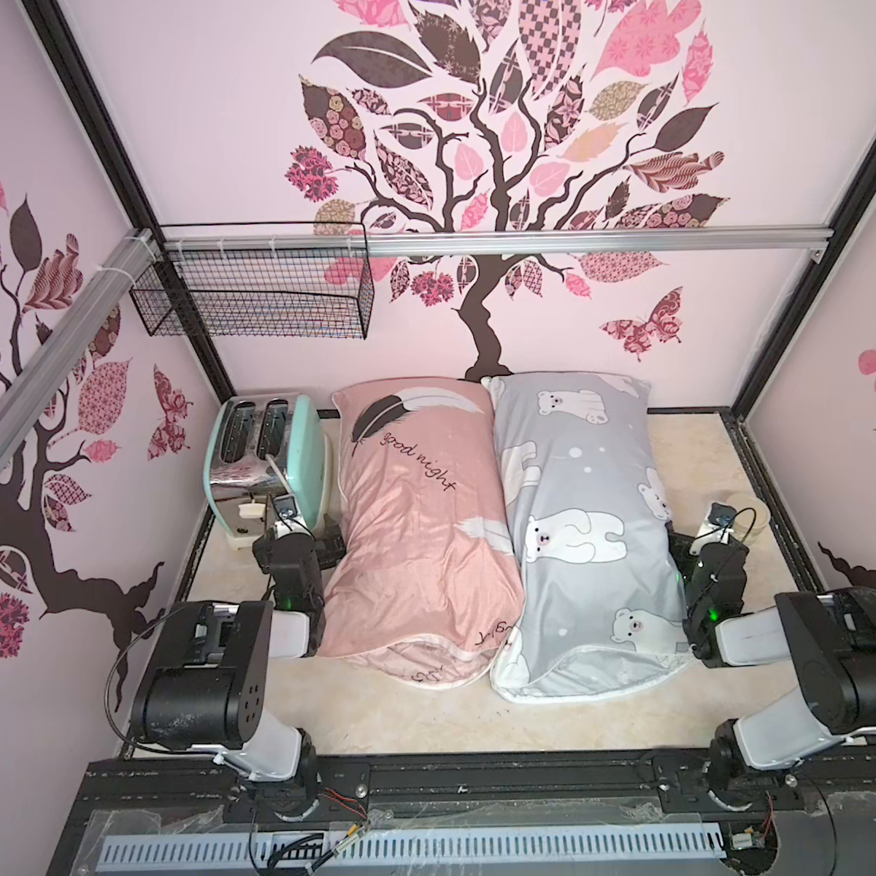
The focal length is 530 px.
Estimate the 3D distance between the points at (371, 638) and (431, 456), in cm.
32.5
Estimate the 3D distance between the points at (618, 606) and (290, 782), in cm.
51.3
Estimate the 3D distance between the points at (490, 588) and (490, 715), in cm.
19.7
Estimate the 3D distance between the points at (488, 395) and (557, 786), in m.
0.735
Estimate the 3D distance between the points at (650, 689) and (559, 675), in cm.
14.4
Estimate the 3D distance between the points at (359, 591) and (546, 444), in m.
0.407
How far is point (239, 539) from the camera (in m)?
0.980
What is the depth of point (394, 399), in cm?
106.2
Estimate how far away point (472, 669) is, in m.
0.847
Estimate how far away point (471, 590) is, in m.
0.822
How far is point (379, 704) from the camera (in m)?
0.842
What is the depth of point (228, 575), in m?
0.983
